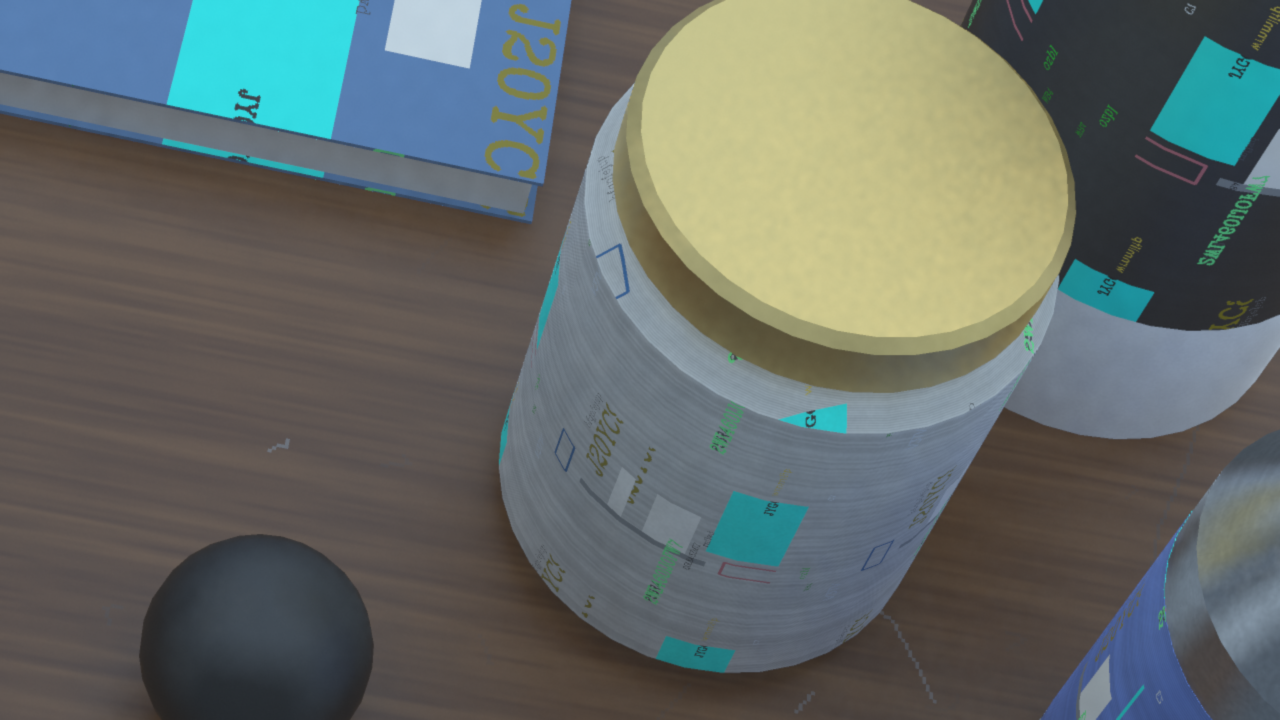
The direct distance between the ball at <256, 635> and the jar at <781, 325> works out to 0.10m.
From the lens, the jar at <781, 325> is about 0.44m away.
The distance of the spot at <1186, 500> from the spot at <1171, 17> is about 0.13m.
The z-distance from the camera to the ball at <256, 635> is 0.47m.
